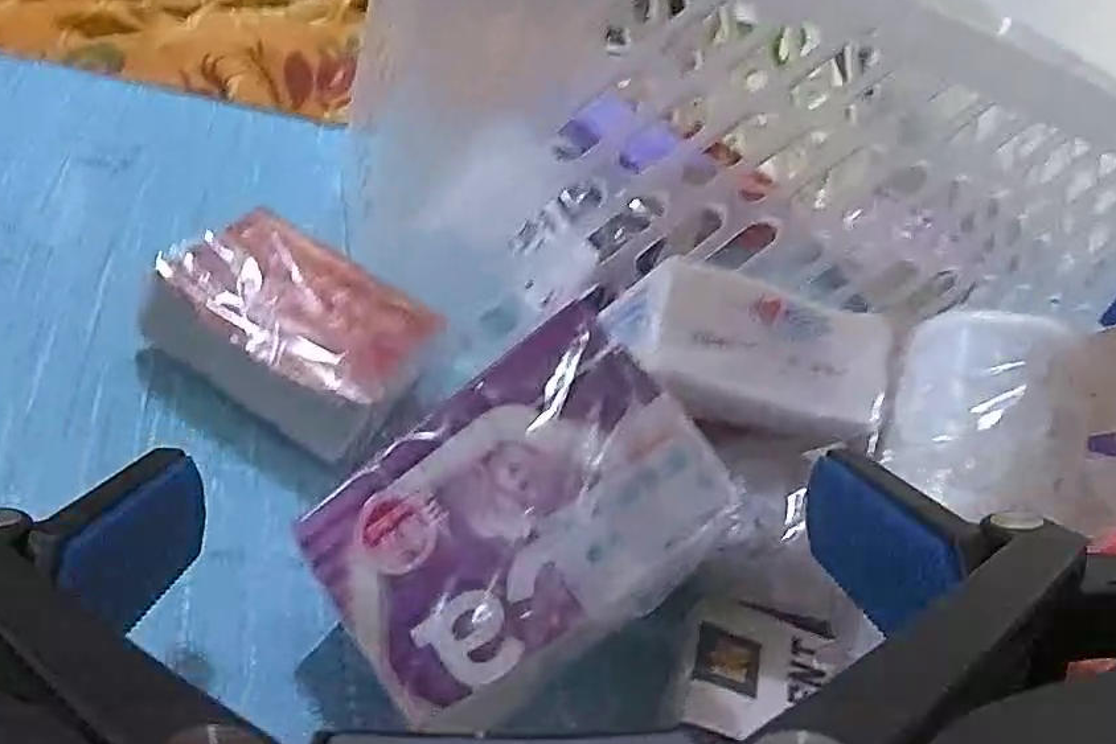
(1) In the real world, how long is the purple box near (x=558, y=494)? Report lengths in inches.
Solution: I'd say 2.4 inches.
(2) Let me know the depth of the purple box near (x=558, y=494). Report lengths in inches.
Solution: Depth: 5.7 inches.
